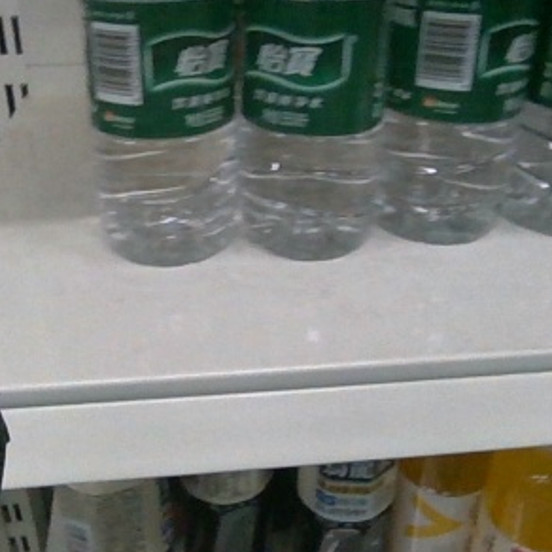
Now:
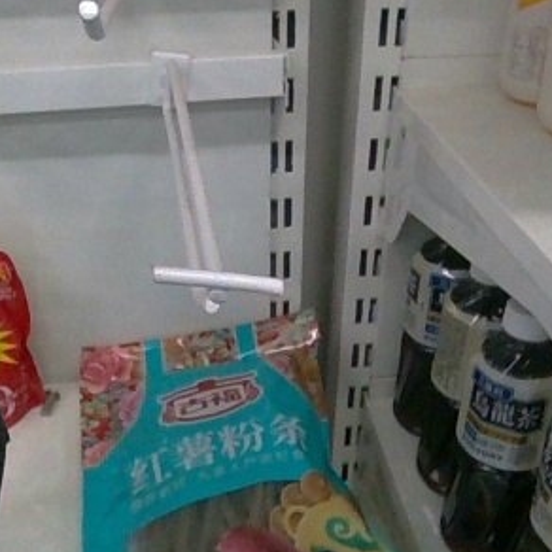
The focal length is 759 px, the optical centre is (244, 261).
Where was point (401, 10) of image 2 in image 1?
[14, 18]
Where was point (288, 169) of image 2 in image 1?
out of view
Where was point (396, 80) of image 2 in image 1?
[24, 88]
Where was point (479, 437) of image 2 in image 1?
hidden
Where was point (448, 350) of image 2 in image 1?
hidden
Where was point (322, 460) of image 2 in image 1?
out of view
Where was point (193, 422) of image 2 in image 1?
out of view
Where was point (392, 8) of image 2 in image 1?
[4, 16]
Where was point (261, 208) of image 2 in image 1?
out of view
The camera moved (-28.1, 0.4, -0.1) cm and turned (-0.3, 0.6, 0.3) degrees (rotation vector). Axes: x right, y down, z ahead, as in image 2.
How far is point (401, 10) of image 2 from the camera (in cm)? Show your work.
In image 1: (14, 18)
Lens distortion: small
With the camera's turn undone = (14, 18) rotated by (0.3, -0.6, -0.3) degrees = (4, 14)
Shift in x = 4 - 401 = -397 px
Pixels from centre = 4 - 244 = -240 px
Depth = (focal length * move right - pixels from centre * move ahead) / shift = (759 * (-28.1) - (-240) * (-0.1)) / (-397) = (-21327.9 - 24) / (-397) = -21351.9 / (-397) = 53.8 cm
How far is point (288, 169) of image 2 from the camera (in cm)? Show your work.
In image 1: out of view, so can't triangulate
Depth ≈ 59.8 cm
